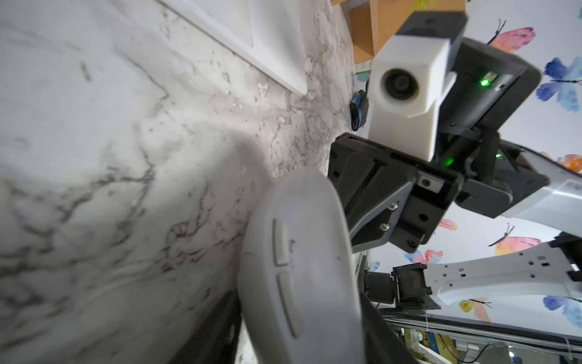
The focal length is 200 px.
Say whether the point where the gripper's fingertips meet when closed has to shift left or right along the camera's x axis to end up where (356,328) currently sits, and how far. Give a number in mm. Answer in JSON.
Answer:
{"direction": "right", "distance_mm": 19}

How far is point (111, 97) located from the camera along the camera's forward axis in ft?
0.195

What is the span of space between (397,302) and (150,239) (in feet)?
1.631

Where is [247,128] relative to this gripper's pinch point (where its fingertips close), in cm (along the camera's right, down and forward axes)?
(-2.7, -8.2, 2.4)

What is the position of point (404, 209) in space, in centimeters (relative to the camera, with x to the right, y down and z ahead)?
(8.3, 1.7, 15.2)

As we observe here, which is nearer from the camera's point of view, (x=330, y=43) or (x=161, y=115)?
(x=161, y=115)

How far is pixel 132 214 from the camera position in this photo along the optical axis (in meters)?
0.063

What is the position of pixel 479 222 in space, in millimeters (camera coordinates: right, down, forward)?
(577, 108, 635)

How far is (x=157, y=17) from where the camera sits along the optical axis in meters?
0.073

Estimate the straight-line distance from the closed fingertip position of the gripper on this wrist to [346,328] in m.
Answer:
0.038

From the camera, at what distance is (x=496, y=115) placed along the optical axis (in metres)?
0.163

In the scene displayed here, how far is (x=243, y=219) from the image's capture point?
0.111 meters

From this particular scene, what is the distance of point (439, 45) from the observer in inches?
3.67

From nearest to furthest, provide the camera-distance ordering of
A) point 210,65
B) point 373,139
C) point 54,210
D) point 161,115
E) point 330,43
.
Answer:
point 54,210 < point 161,115 < point 210,65 < point 373,139 < point 330,43

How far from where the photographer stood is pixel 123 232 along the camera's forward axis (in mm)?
60

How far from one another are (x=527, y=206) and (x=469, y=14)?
0.723 m

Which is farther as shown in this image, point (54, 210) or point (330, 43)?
point (330, 43)

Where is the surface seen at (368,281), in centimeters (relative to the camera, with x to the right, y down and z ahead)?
(17.4, 20.9, 47.6)

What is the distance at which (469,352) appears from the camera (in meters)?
0.681

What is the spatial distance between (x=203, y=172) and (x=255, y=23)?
9.0 cm

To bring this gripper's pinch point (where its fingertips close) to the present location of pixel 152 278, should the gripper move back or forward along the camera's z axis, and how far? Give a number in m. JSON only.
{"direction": "back", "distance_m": 0.028}

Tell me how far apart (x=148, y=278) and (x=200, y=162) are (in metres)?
0.043

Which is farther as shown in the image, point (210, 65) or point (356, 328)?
point (210, 65)

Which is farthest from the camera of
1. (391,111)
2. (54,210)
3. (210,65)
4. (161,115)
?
(391,111)

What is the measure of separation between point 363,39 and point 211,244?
766mm

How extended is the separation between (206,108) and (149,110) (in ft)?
0.086

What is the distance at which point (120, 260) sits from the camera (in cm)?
5.9
